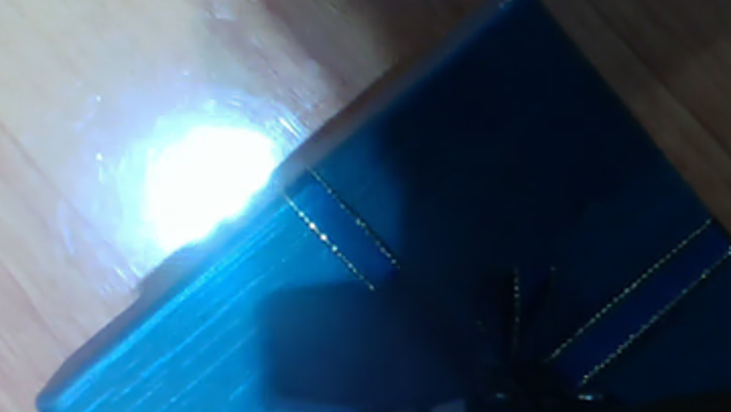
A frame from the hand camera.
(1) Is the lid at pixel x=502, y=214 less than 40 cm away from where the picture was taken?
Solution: yes
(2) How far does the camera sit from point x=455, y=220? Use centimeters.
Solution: Looks like 19.8 cm.
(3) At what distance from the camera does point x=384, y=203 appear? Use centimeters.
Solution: Around 19.6 cm.
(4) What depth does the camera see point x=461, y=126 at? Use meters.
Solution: Roughly 0.195 m.
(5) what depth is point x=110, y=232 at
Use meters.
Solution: Its depth is about 0.307 m.
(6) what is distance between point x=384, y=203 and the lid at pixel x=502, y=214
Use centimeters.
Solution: I get 2.6 cm.
